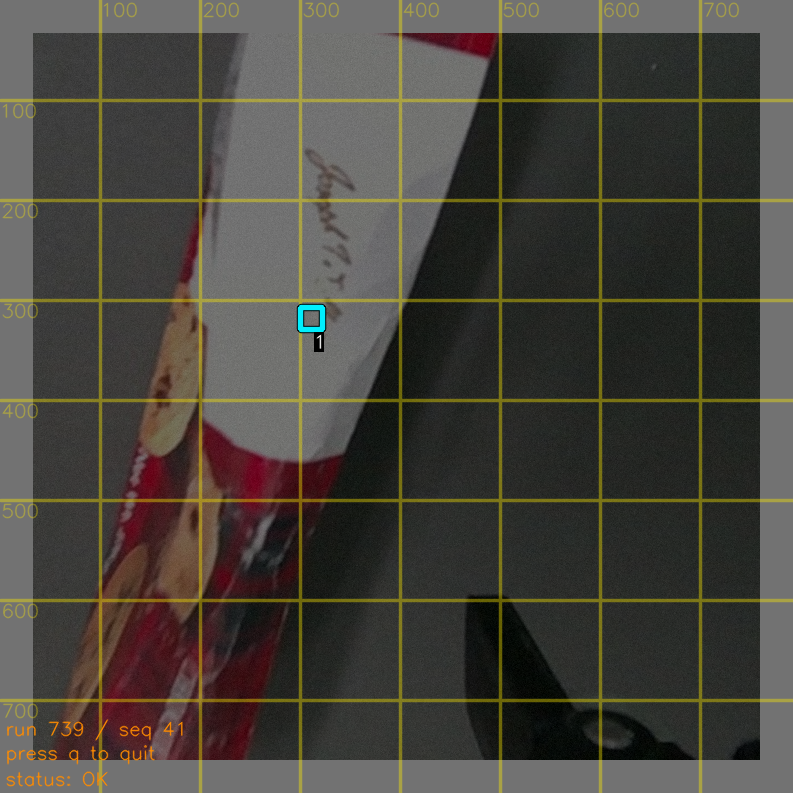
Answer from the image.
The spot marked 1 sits 65 mm from the gripper's fingertips.
